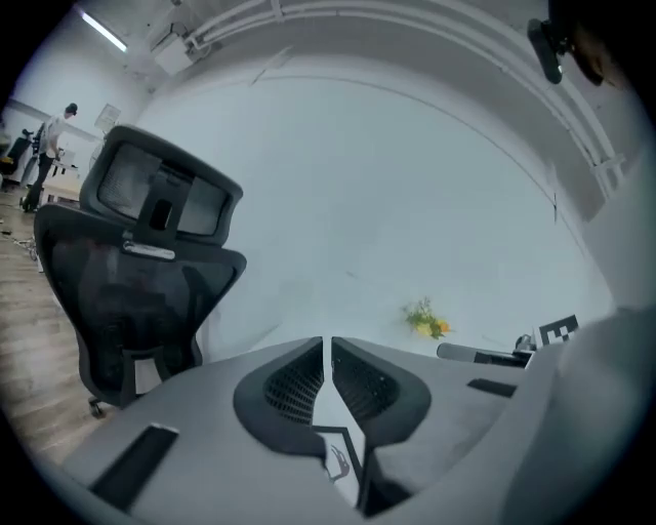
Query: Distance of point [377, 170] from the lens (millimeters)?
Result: About 573 millimeters
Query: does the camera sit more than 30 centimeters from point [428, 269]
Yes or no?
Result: Yes
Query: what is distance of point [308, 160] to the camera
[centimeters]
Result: About 61.7 centimeters
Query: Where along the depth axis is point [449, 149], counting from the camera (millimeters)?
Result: About 514 millimeters
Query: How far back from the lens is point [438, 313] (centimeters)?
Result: About 53.4 centimeters
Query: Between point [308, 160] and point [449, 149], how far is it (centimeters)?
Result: About 66.7 centimeters
